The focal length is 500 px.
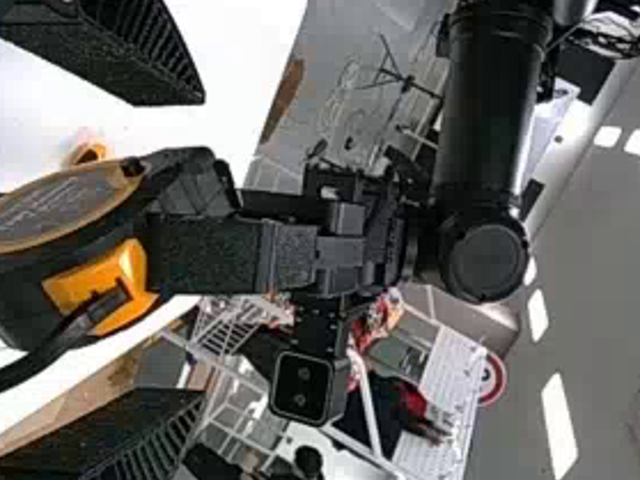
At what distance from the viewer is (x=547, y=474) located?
3802 mm

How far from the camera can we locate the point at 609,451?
3063 millimetres

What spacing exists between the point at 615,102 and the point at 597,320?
438.3cm

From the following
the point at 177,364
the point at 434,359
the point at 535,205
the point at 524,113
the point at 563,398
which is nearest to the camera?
the point at 524,113

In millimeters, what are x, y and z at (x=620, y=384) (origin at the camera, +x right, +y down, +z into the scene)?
(2186, 1058, 3349)

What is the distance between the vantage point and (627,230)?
4.61m

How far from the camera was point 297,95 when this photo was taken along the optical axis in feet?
10.20

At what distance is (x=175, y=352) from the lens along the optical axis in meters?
3.23

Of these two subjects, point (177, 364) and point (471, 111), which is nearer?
point (471, 111)

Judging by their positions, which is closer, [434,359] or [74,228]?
[74,228]

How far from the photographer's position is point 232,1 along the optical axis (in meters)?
0.61

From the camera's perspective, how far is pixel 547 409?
170.18 inches

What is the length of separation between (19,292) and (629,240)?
5.30 meters

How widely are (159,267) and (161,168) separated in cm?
4.0

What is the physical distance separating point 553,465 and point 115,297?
4.41 meters

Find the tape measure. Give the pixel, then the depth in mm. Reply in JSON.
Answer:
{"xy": [67, 217], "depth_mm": 169}

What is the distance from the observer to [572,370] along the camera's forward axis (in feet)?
14.19

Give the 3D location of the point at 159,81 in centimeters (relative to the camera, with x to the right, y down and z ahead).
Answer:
(-5.3, -5.3, 17.5)
